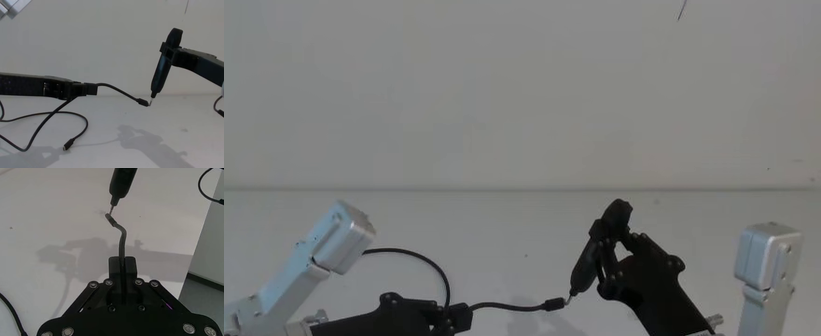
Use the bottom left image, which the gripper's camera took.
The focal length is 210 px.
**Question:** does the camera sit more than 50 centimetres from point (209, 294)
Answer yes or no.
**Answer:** yes

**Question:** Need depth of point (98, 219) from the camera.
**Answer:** About 45.7 centimetres.

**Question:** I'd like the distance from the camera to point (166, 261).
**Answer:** That's 38.0 centimetres.

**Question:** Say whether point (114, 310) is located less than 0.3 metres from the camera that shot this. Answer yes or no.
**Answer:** yes

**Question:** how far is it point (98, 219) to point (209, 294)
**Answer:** 93.3 centimetres or so.

